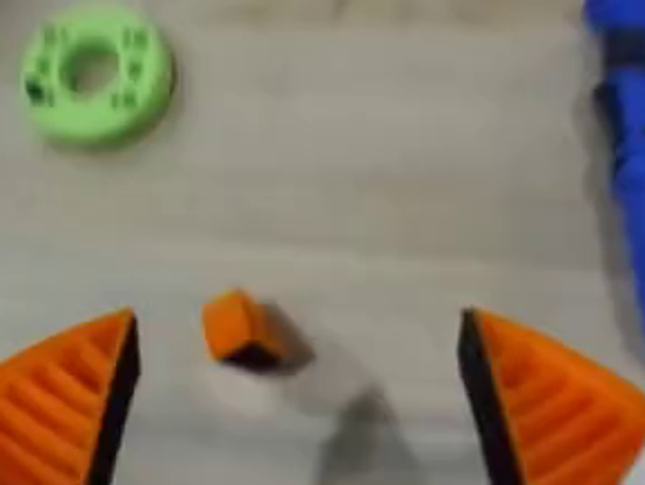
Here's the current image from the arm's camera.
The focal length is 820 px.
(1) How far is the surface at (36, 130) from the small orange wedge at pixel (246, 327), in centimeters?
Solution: The distance is about 22 centimeters.
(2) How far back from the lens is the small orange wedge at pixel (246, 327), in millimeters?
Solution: Depth: 357 millimeters.
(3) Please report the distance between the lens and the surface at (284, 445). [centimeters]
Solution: Somewhere near 42 centimeters.
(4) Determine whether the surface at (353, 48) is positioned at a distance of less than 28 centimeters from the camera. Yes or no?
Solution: no
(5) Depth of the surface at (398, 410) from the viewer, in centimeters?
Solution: It's roughly 41 centimeters from the lens.
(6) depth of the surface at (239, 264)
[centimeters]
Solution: I'd say 45 centimeters.
